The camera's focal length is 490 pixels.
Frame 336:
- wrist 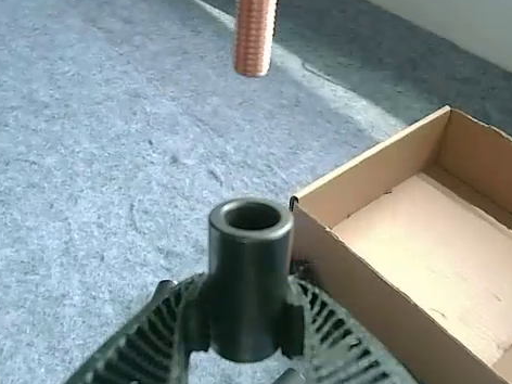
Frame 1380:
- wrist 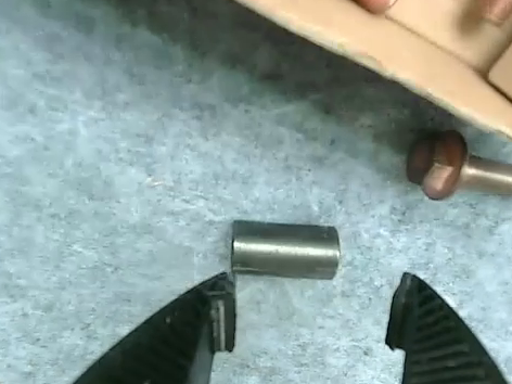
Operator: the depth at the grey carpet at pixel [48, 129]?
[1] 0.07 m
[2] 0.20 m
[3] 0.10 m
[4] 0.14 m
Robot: [4]
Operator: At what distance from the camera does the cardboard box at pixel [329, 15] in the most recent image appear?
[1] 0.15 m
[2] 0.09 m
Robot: [2]
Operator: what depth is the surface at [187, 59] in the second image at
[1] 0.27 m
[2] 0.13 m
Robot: [2]
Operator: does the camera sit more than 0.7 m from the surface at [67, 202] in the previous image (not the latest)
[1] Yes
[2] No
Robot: [2]
